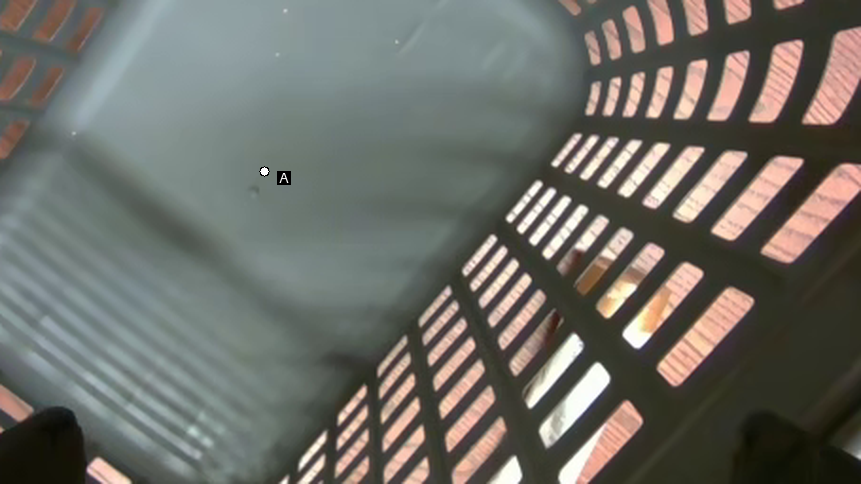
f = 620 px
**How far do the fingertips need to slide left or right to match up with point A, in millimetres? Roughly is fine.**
left 76mm

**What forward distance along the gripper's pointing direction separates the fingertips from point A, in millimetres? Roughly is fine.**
256mm

